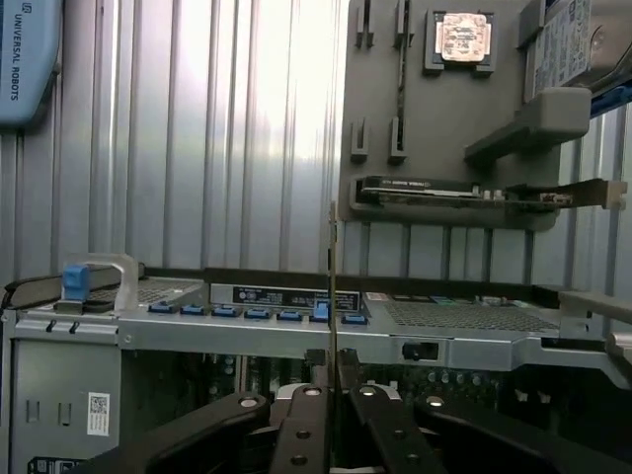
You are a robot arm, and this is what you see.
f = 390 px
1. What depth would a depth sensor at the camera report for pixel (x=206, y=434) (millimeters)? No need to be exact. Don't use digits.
Eighty-six millimetres
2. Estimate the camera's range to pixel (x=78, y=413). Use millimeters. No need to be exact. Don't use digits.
Two hundred thirty millimetres
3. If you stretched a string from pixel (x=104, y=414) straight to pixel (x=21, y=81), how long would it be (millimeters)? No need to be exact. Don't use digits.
Three hundred twenty-one millimetres
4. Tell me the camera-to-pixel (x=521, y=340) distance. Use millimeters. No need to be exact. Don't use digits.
Two hundred twenty-three millimetres
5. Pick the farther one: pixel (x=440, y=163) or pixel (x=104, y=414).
Pixel (x=440, y=163)
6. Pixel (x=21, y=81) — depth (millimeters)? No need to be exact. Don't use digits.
Three hundred sixty millimetres
